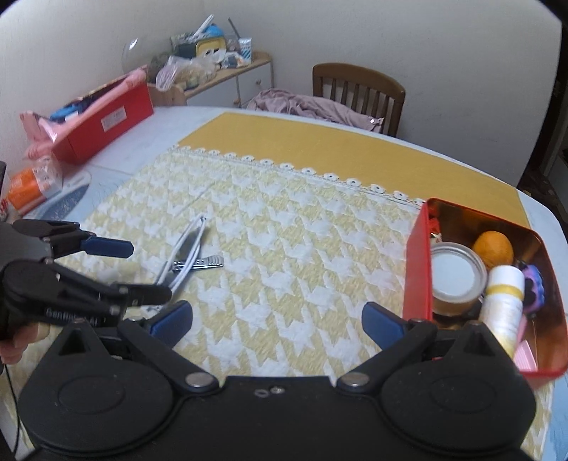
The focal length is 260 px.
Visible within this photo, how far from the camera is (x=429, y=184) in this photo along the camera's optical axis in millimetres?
358

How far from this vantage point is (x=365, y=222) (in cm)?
31.3

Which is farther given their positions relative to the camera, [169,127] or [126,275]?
[169,127]

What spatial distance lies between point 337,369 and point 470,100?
1156 mm

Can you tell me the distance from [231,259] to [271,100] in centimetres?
80.8

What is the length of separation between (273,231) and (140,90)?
601 millimetres

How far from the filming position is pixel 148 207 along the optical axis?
352mm

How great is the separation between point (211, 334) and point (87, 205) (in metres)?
0.352

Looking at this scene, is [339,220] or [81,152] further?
[81,152]

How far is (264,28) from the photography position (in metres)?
0.894

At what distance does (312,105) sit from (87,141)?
78.4 cm

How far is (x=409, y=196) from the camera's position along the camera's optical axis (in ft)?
1.116

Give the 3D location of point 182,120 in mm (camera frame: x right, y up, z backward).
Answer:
(-239, 306, -577)

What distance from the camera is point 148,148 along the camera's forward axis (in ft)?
1.608

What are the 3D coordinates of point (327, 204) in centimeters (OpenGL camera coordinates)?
(6.3, 5.0, -33.6)

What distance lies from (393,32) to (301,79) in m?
0.483

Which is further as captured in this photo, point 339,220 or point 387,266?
point 339,220

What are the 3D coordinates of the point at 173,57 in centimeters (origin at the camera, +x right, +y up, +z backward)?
(-32.5, 57.7, -62.7)

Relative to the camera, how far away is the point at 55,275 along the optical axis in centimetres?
12.6

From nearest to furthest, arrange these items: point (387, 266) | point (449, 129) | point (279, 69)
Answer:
1. point (387, 266)
2. point (449, 129)
3. point (279, 69)

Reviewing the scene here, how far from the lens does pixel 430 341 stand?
0.071 m

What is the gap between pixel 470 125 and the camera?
32.57 inches

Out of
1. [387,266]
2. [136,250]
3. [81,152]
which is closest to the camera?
[387,266]
